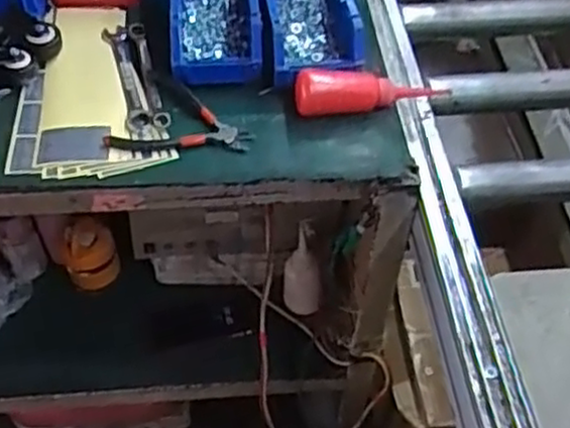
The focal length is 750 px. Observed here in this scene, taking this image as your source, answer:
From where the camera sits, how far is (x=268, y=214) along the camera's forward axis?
1.089 meters

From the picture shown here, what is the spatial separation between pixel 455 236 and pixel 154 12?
0.437 metres

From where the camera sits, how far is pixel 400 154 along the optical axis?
0.798m

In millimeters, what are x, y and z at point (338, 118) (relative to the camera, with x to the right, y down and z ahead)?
(58, -104, 830)

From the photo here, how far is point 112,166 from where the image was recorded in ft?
2.506

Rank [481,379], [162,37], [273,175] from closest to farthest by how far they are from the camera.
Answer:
[481,379] → [273,175] → [162,37]

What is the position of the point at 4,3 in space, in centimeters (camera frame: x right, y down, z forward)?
(-32.4, -24.3, 85.9)

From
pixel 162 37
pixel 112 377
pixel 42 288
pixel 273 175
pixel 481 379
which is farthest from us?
pixel 42 288

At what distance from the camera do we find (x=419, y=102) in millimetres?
876

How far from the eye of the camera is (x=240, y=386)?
1.103 metres

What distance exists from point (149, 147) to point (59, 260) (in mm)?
443

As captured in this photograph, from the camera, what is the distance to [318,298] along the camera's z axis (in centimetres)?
116.7

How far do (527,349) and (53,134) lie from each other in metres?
0.517

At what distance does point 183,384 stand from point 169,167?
16.90 inches

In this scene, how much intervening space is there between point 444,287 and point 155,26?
0.442 metres

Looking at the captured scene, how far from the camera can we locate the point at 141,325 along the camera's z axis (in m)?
1.129

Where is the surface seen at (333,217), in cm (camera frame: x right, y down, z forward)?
(7.2, 0.5, 112.9)

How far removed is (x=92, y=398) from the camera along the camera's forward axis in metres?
1.067

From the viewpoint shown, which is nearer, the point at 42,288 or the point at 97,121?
the point at 97,121

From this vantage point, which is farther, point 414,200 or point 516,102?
point 516,102

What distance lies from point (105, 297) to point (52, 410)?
0.185 meters

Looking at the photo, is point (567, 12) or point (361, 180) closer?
point (361, 180)

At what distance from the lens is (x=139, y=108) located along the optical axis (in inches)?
32.08
